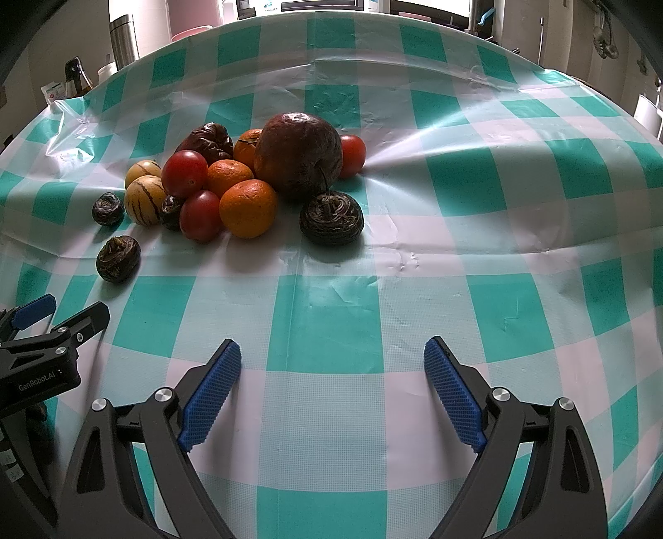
Q1. I'm trying to figure out if pixel <509, 131> or pixel <327, 429> is closer to the camera. Which?
A1. pixel <327, 429>

Q2. Looking at this photo, what's the depth of pixel <286, 155>?
A2. approximately 0.149m

Q3. How much further from the lens than pixel <229, 446> is pixel <271, 94>?
A3. approximately 0.125m

Q4. What's the depth to pixel <515, 200>?
A4. approximately 0.155m

Q5. Tell me how far into the scene pixel <202, 210> sits, measured from the camera.
A5. approximately 0.149m

